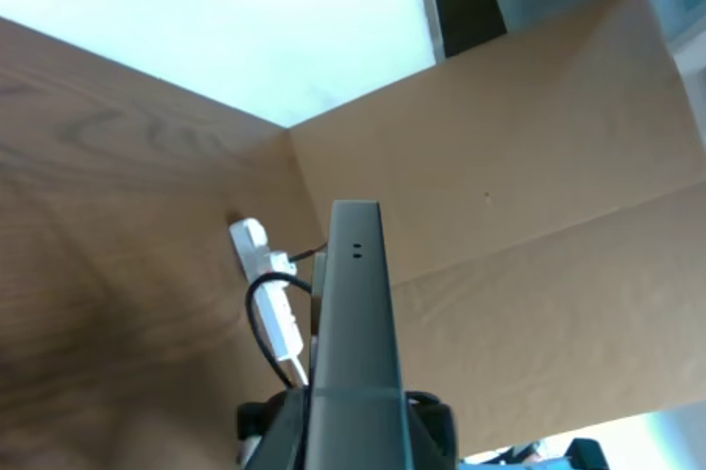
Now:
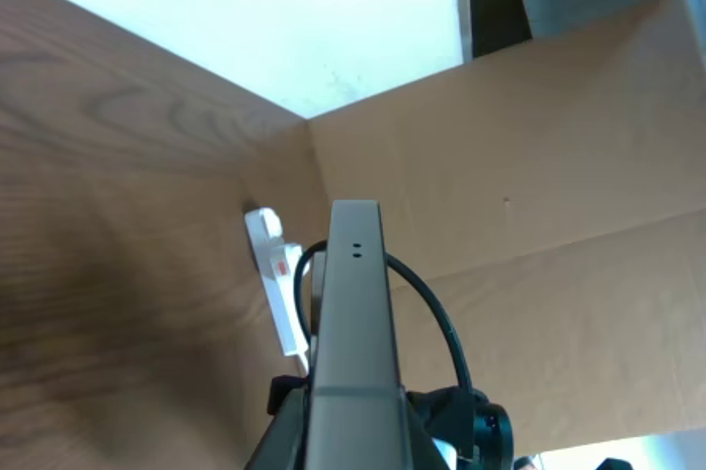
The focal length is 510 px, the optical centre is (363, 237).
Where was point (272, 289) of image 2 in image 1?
[261, 297]
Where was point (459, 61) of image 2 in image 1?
[432, 62]
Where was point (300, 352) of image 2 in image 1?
[293, 356]
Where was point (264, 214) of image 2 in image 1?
[248, 225]
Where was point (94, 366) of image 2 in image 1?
[88, 382]
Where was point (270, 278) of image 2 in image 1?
[259, 286]
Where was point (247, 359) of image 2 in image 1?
[240, 367]
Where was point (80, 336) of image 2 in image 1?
[72, 355]
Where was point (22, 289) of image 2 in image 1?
[13, 314]
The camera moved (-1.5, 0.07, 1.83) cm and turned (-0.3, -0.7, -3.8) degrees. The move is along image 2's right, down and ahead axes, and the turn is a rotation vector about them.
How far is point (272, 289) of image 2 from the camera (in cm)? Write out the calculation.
Same point in image 1: (261, 297)
Lens distortion: small
With the camera's turn undone = (261, 297) rotated by (0.3, 0.7, 3.8) degrees = (264, 287)
Shift in x = 264 - 272 = -8 px, too small to triangulate
Depth by eye ~ 69.4 cm
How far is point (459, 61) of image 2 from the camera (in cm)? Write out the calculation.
Same point in image 1: (432, 62)
Lens distortion: small
With the camera's turn undone = (432, 62) rotated by (0.3, 0.7, 3.8) degrees = (450, 64)
Shift in x = 450 - 459 = -9 px, too small to triangulate
Depth by eye ~ 100.2 cm
